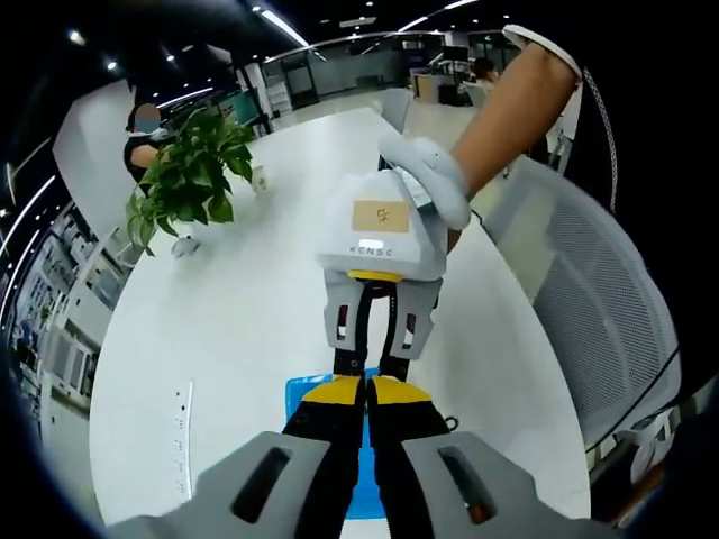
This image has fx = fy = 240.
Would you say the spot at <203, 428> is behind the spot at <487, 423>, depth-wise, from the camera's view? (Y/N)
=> Y
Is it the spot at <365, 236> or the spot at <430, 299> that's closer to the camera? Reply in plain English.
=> Between the spot at <430, 299> and the spot at <365, 236>, the nearer to the camera turns out to be the spot at <365, 236>.
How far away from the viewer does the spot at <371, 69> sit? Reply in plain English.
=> The distance between the lens and the spot at <371, 69> is 4.515 m.
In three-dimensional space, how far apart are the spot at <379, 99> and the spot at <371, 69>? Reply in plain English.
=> distance from the spot at <379, 99> to the spot at <371, 69> is roughly 1.643 m
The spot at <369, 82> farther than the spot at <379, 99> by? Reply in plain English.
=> Along the depth axis, the spot at <369, 82> lies beyond the spot at <379, 99> by 0.746 m.
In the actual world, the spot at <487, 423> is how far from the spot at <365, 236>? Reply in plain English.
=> The spot at <487, 423> and the spot at <365, 236> are 0.263 m apart.
